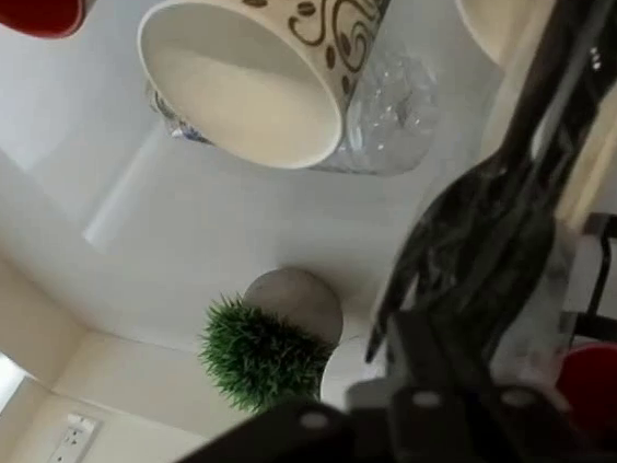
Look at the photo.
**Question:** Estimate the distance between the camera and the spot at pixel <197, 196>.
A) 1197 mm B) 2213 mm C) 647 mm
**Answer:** C)

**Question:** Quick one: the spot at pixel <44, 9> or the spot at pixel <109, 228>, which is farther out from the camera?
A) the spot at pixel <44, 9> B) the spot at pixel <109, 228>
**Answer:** B)

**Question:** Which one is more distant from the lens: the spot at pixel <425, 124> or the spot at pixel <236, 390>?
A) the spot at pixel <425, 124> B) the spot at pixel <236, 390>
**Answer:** B)

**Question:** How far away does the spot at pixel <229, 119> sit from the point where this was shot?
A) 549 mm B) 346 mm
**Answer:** B)

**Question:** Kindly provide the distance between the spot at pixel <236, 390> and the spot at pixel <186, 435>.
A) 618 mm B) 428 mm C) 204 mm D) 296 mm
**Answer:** D)

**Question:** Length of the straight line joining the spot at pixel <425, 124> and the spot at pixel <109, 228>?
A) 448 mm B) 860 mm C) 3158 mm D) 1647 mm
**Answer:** A)

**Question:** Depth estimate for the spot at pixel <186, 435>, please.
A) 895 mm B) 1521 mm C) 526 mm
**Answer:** A)

